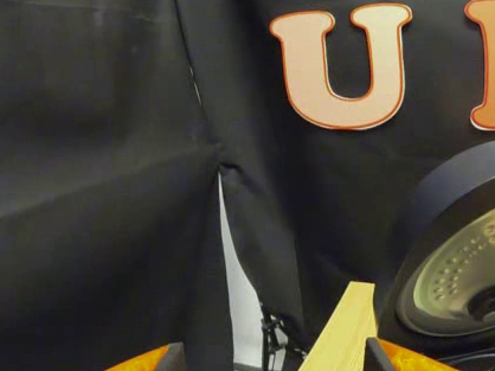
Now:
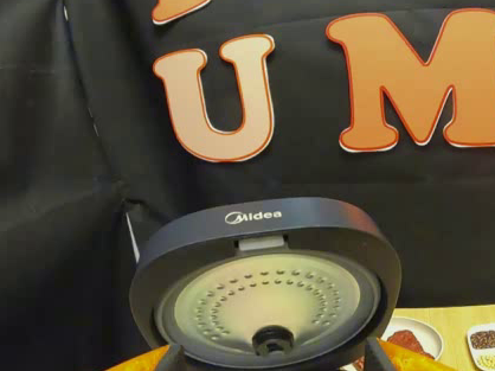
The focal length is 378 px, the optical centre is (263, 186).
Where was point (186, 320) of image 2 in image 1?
[432, 272]
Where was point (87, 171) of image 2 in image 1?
[185, 130]
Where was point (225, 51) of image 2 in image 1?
[357, 16]
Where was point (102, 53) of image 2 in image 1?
[210, 10]
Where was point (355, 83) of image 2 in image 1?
[491, 62]
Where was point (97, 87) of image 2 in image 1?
[201, 44]
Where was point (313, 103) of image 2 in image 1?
[441, 78]
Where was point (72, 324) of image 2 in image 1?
[156, 295]
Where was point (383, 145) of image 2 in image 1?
out of view
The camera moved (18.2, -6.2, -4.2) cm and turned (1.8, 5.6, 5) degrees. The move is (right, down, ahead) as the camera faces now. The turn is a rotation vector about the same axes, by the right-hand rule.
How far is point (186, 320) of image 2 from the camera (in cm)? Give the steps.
In image 1: (432, 272)
Lens distortion: too large to triangulate
Depth by eye ≈ 32.3 cm
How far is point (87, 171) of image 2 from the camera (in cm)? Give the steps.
In image 1: (185, 130)
Lens distortion: too large to triangulate
Depth by eye ≈ 94.2 cm
